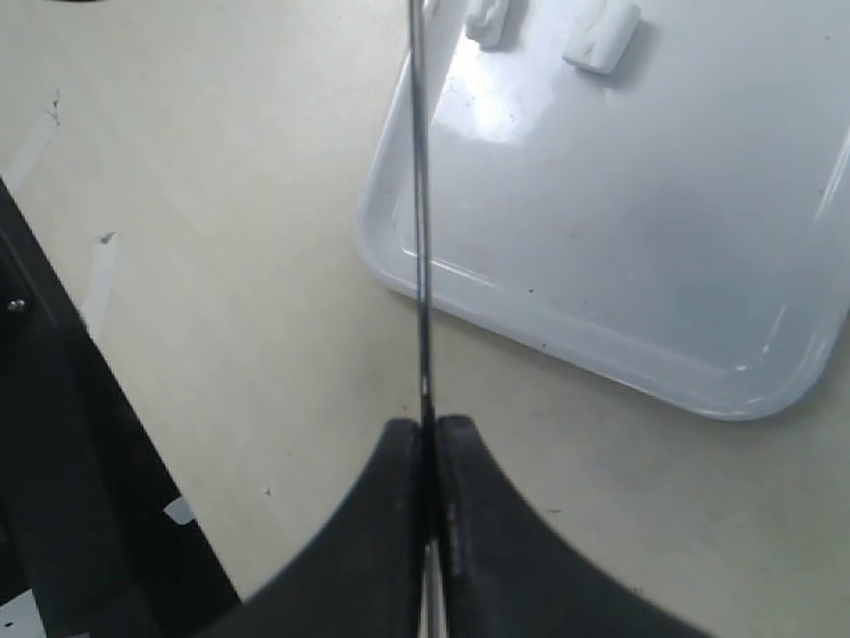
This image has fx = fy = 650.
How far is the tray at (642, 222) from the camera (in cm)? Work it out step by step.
Real size ~ 14.2 cm
Opposite edges: (638, 28), (638, 388)
Size in the image = 388 - 28 = 360 px
Depth = focal length * real size / size in the image = 650 * 14.2 / 360 = 25.6 cm
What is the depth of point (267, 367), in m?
0.34
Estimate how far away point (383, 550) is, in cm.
7.5
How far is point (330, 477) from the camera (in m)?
0.32
